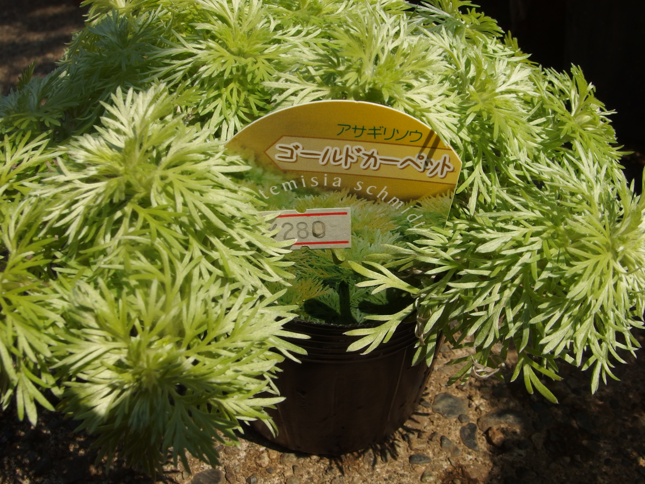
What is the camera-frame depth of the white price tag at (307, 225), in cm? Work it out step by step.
Edges: (271, 225), (351, 223)
Physical size across the line of sight ≈ 1.8 cm
Size in the image = √((351 - 271)² + (225 - 223)²) = 80 px
Focal length ≈ 650 px
Distance from the camera = focal length × physical size / size in the image = 650 × 1.8 / 80 = 14.6 cm
